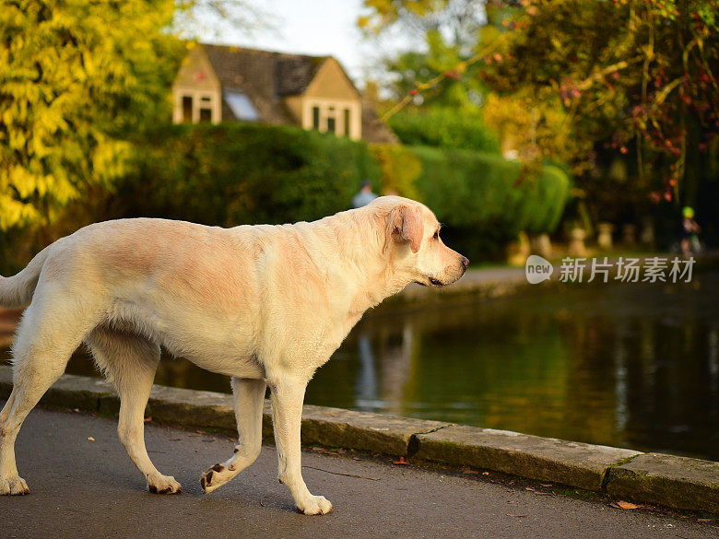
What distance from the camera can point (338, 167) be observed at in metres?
21.7

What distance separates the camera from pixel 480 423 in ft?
26.3

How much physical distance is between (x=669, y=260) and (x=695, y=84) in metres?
26.3

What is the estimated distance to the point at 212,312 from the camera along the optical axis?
4.60m

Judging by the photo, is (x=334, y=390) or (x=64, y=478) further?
(x=334, y=390)

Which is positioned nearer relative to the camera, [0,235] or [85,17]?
[85,17]

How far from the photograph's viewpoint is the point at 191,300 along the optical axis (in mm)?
4596

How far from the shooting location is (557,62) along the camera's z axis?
25.6 ft

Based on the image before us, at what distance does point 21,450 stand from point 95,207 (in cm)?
1578

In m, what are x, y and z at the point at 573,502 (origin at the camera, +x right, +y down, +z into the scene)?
(1.15, 1.25, 4.85)

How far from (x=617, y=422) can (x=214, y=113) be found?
2897cm

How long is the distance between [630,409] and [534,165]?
8.59 ft

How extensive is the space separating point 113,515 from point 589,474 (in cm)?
254

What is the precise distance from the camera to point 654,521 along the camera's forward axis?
4.56 metres

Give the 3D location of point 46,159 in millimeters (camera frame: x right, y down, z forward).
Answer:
(-4919, -1724, 14221)

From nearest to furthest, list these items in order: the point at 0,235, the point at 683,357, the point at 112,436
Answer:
1. the point at 112,436
2. the point at 683,357
3. the point at 0,235

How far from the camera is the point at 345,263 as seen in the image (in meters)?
4.76

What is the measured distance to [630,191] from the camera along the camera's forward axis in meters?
41.0

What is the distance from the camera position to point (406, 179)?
25654 mm

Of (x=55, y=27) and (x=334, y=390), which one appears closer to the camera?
(x=334, y=390)

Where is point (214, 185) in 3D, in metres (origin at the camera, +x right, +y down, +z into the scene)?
(-3.36, -1.94, 20.94)

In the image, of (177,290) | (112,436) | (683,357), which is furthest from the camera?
(683,357)

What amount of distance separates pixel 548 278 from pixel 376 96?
3848 centimetres
